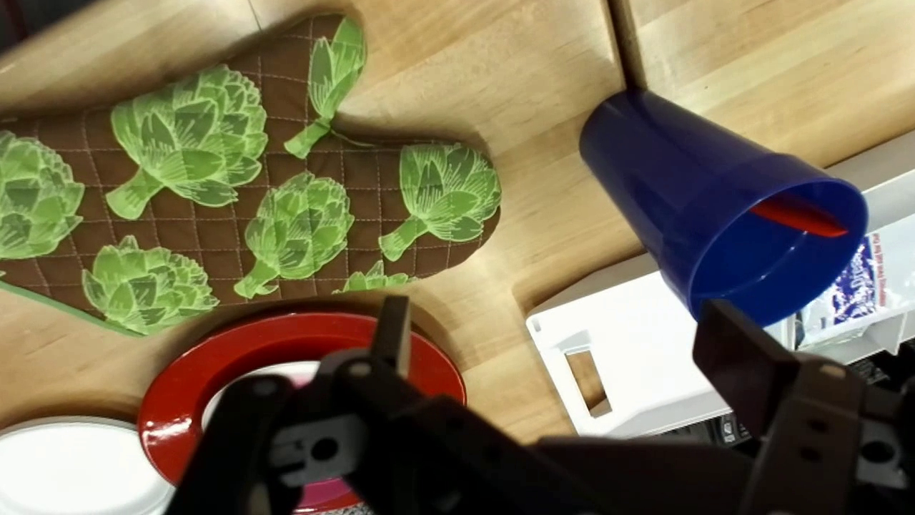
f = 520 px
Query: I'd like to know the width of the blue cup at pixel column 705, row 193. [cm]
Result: 8.4 centimetres.
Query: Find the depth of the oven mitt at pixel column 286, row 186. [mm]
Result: 297 millimetres.
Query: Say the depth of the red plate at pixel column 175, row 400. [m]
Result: 0.387 metres.
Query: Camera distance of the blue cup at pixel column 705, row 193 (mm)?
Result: 240 millimetres.
